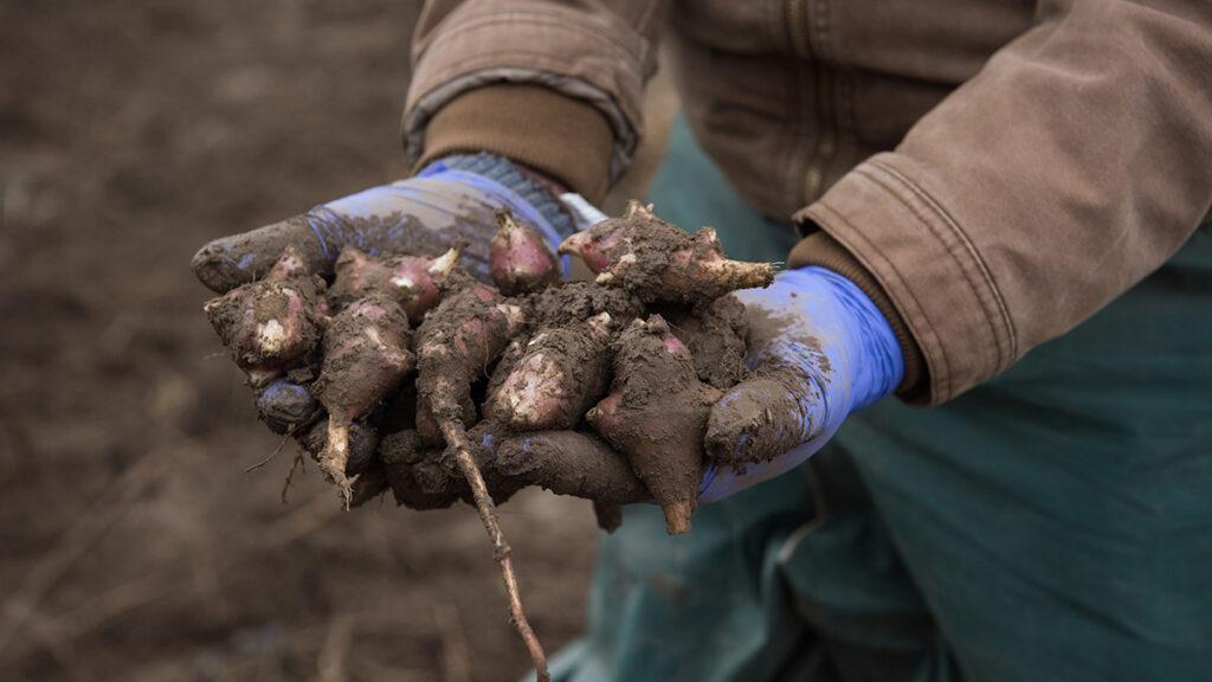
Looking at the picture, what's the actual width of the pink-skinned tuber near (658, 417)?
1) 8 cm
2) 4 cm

2

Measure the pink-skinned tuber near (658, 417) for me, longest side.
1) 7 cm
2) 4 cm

1

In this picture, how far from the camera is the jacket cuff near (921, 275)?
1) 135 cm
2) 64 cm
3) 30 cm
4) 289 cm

2

